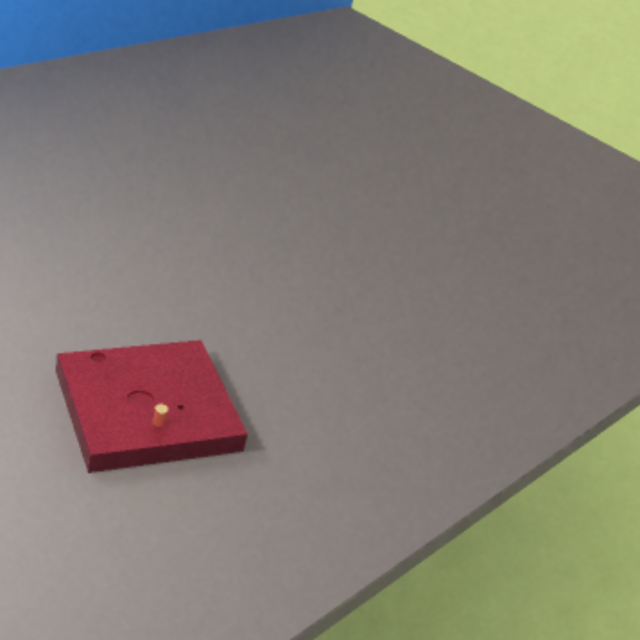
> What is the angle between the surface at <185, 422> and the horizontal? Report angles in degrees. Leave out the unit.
0
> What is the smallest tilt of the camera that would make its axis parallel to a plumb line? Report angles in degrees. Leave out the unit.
54
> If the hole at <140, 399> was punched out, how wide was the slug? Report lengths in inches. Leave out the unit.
1
